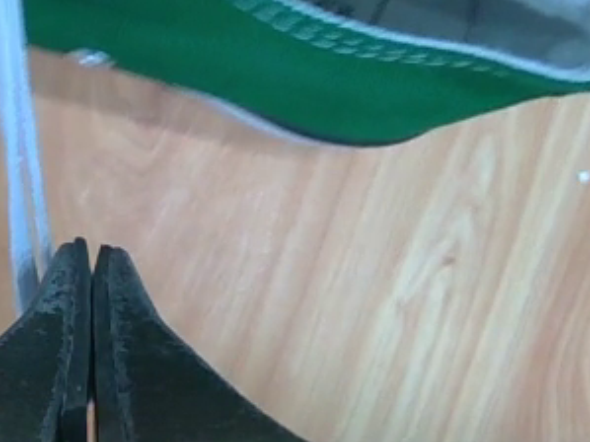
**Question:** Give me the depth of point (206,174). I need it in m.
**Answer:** approximately 0.218 metres

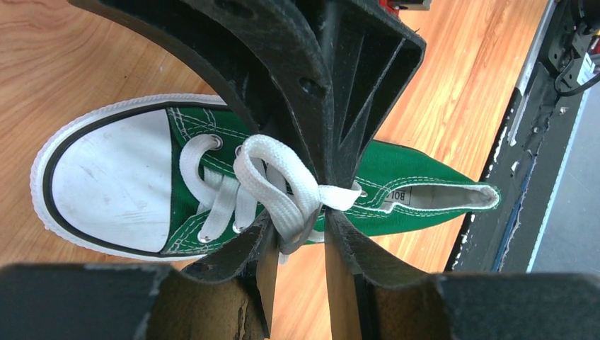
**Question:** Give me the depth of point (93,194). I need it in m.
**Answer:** approximately 0.133 metres

